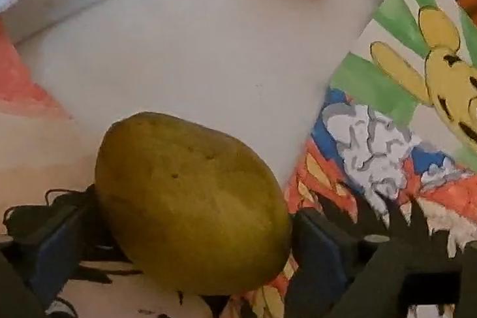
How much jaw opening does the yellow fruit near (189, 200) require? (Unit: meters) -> About 0.059 meters
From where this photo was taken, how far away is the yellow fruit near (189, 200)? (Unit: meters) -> About 0.123 meters
